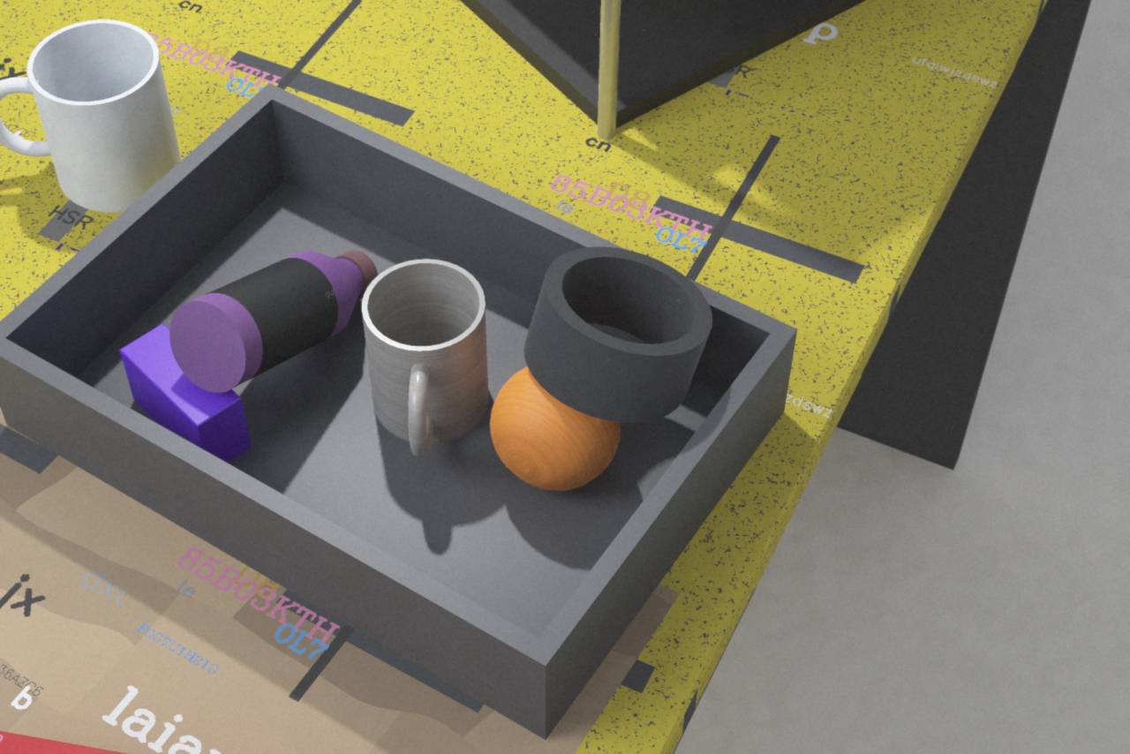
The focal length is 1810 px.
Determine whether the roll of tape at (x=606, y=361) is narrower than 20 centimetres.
Yes.
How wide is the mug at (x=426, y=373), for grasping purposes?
Approx. 6.7 centimetres.
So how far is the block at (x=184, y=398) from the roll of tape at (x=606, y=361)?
Approx. 24.6 centimetres.
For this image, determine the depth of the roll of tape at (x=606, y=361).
Approx. 95.7 centimetres.
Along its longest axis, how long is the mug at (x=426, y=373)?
Approx. 10.7 centimetres.
